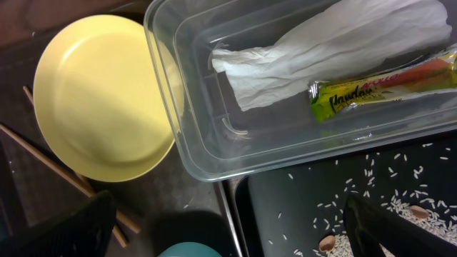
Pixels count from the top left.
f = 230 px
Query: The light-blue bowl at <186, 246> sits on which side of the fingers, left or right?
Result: Left
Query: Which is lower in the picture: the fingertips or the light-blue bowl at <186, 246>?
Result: The light-blue bowl at <186, 246>
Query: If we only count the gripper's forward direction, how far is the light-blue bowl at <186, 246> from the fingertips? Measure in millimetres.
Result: Approximately 113 millimetres
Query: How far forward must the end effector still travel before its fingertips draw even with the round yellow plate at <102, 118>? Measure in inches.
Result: Approximately 7.4 inches
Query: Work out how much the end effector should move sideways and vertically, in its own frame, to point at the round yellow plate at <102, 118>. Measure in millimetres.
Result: 152 millimetres to the left, 35 millimetres down
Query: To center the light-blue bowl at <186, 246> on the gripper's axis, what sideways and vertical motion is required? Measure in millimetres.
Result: 47 millimetres to the left, 165 millimetres down
